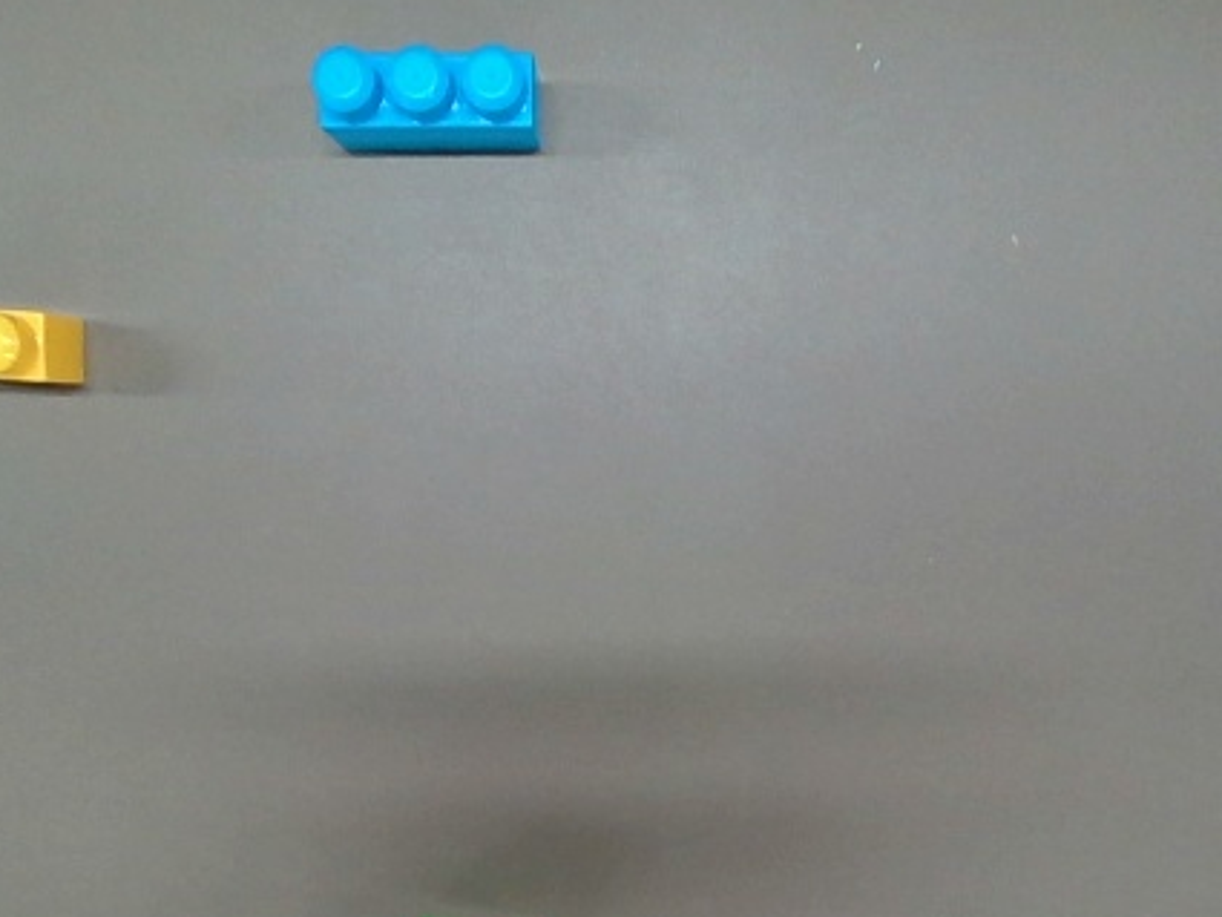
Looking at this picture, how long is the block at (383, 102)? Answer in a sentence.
I'd guess 4 inches.
